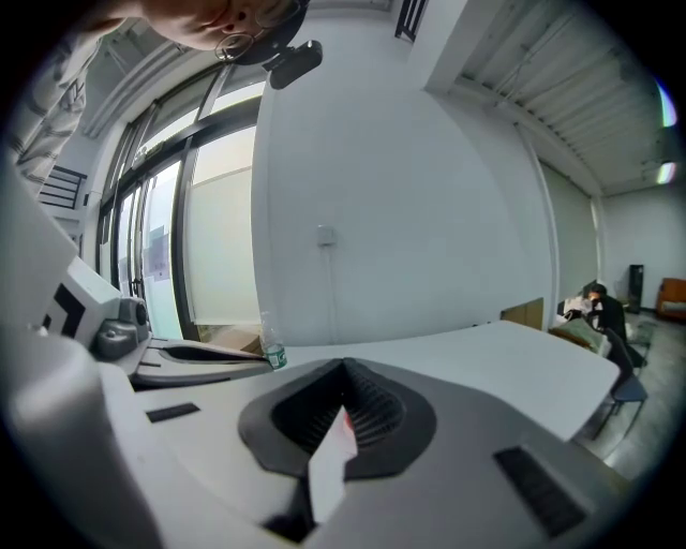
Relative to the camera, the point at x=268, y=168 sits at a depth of 72.2 centimeters.
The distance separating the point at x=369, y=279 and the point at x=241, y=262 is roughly 92.5 centimeters.
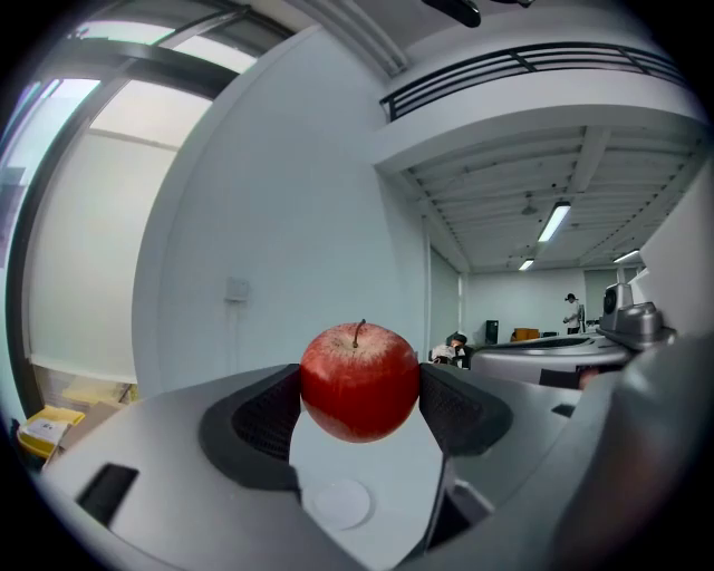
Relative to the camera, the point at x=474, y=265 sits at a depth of 504.5 centimeters.
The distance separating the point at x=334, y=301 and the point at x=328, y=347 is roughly 85.5 centimeters.
